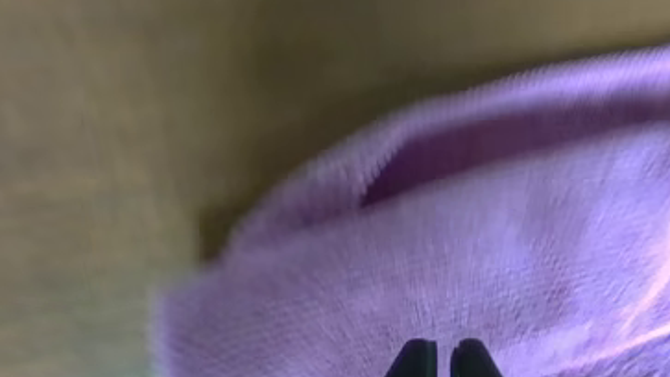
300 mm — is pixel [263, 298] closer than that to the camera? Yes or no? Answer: Yes
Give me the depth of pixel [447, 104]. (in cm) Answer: 18.6 cm
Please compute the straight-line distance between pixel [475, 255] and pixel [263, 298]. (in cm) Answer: 5.6 cm
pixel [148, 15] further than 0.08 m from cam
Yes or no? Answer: Yes
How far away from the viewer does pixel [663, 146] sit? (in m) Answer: 0.170 m
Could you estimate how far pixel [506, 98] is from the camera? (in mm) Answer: 184 mm
